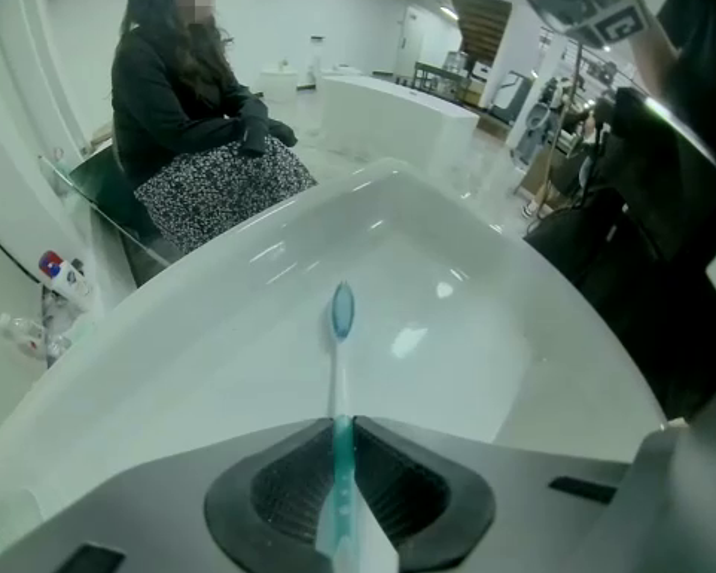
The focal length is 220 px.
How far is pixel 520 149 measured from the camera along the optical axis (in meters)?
3.277

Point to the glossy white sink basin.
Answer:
[465,311]

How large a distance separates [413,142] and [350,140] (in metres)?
0.616

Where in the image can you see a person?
[200, 118]

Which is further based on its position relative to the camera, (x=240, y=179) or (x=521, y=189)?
(x=521, y=189)

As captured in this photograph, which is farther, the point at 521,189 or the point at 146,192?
the point at 521,189

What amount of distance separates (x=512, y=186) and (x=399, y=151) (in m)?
1.522

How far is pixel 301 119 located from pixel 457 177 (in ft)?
6.586

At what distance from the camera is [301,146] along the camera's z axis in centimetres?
202.1

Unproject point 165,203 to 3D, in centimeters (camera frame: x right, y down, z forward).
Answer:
(-55.1, -26.1, 51.4)

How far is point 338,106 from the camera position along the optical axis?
73.25 inches

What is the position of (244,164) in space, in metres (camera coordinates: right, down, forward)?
(-0.302, -0.344, 0.543)

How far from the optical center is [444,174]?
2.080 m

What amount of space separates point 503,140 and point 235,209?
4970mm

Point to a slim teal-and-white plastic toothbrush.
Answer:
(340, 384)

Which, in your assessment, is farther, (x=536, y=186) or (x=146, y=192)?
(x=536, y=186)

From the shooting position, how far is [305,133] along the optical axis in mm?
2236

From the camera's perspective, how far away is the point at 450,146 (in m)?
1.864

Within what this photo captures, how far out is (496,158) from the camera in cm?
280.0

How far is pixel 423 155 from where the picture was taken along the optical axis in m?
1.772
